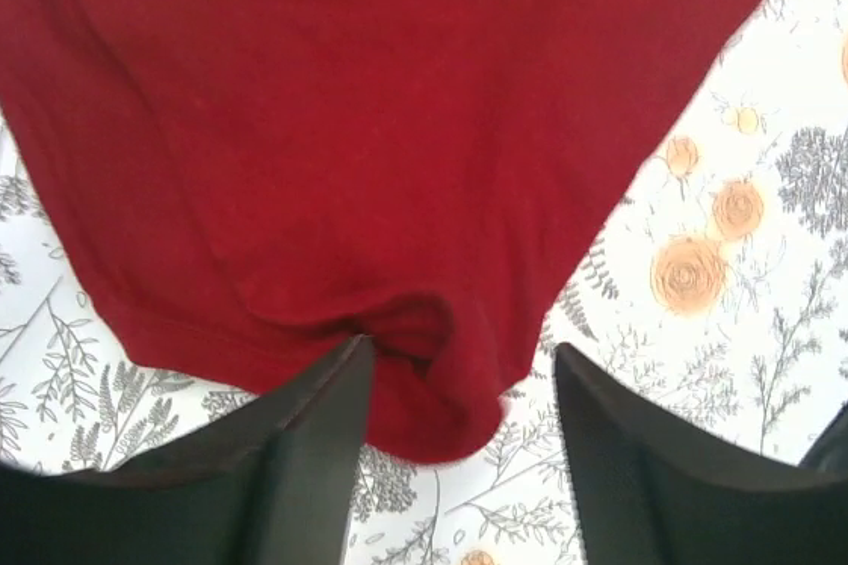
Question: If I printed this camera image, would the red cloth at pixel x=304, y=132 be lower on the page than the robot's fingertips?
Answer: No.

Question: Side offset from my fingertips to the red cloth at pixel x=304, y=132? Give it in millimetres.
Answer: Left by 64 mm.

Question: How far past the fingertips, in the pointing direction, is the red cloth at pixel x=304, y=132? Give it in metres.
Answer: 0.120 m.

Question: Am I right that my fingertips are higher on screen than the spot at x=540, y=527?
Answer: Yes.

